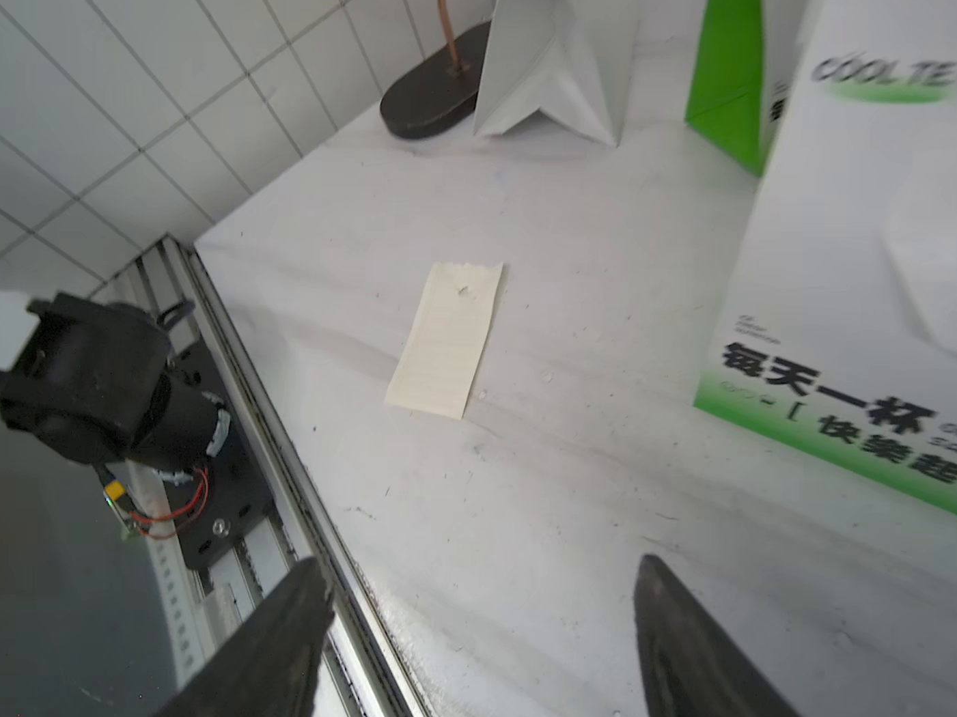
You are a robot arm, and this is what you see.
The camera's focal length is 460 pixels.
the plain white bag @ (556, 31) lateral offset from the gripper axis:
6.2 cm to the right
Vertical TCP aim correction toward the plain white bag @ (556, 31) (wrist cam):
Up
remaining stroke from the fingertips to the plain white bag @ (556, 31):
38.0 cm
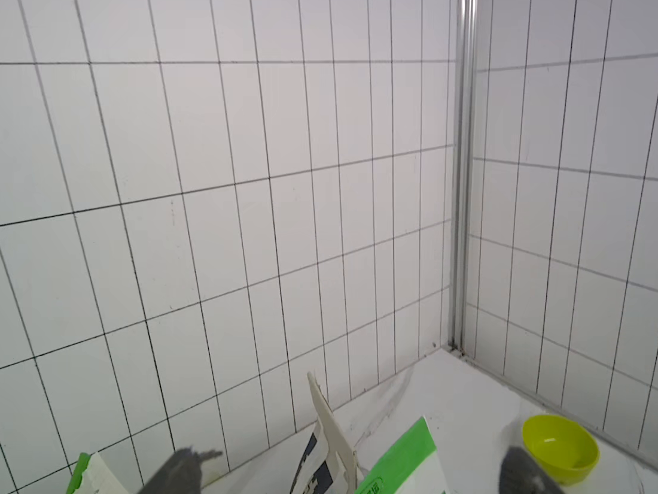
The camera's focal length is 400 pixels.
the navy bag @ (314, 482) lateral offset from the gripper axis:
2.9 cm to the left
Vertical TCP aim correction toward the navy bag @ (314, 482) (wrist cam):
Down
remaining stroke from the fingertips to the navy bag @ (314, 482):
23.9 cm
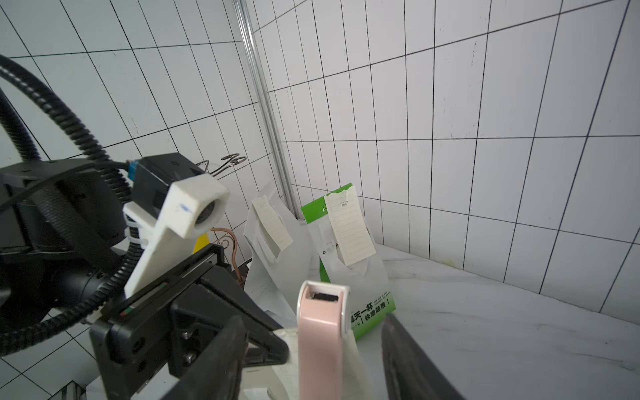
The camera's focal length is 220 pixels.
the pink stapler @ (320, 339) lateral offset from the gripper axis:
0.5 cm to the right
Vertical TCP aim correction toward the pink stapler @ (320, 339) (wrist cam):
Down
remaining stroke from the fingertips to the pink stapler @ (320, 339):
1.3 cm
